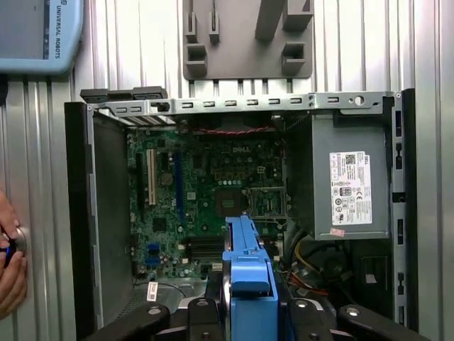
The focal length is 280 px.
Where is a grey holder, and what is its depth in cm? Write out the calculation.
Location: (237, 39)
Opposite edges: (184, 40), (312, 40)
Span in the image = 312 − 184 = 128 px
True span ≈ 20.4 cm
Depth = focal length × true span ÷ span in the image = 280 × 20.4 ÷ 128 = 44.6 cm
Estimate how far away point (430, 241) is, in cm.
45.6
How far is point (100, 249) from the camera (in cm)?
30.4
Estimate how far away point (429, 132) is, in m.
0.45
